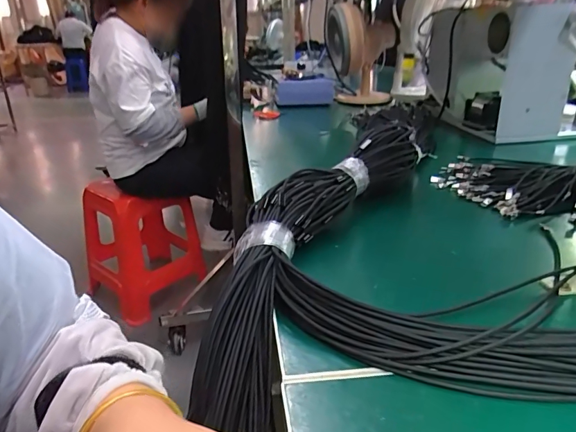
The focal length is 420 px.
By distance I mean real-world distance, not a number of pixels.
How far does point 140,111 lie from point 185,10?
30.7cm

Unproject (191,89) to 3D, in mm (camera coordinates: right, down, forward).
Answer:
(-297, -390, 1290)

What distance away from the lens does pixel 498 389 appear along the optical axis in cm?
30.4

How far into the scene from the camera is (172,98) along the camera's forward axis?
1.382 meters

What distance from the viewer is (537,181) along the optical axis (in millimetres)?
651

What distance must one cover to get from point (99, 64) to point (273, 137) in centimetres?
54.9

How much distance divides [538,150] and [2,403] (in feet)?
3.445

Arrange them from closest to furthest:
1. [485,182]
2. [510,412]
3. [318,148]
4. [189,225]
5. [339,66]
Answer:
[510,412] < [485,182] < [318,148] < [339,66] < [189,225]

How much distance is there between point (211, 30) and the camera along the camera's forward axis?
105.5 centimetres

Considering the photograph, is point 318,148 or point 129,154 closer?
point 318,148

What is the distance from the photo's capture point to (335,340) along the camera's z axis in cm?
34.8

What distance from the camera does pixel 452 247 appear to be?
2.143ft

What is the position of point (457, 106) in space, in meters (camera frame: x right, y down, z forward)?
(0.445, -0.289, 1.125)

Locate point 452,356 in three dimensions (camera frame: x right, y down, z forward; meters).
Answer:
(0.122, 0.104, 0.318)

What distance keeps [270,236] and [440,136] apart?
77.8 centimetres

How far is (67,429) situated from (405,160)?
552 mm

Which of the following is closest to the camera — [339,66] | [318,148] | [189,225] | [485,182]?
[485,182]

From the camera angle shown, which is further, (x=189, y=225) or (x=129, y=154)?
(x=189, y=225)

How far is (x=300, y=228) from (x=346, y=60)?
1.010m

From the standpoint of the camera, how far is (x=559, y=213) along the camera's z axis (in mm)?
594

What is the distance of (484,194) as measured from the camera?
647 mm

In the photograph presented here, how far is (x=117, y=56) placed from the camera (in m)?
1.165

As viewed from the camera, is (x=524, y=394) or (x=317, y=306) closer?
(x=524, y=394)
